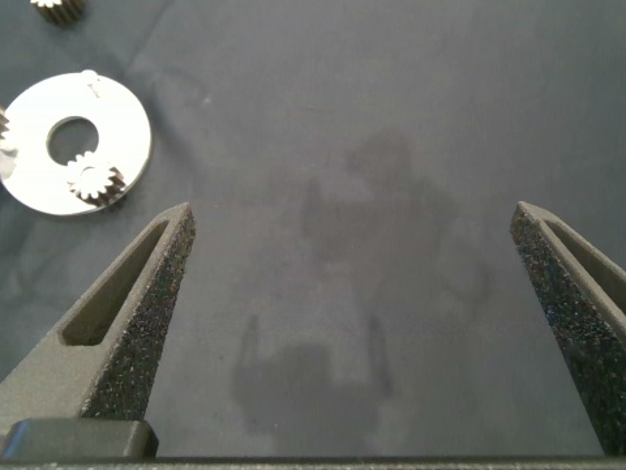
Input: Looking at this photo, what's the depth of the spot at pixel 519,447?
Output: 35 cm.
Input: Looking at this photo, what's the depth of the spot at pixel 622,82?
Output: 42 cm.
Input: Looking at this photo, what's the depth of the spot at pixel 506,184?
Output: 39 cm.
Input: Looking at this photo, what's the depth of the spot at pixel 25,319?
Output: 36 cm.
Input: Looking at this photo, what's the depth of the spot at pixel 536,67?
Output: 42 cm.
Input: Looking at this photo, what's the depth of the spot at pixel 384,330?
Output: 36 cm.
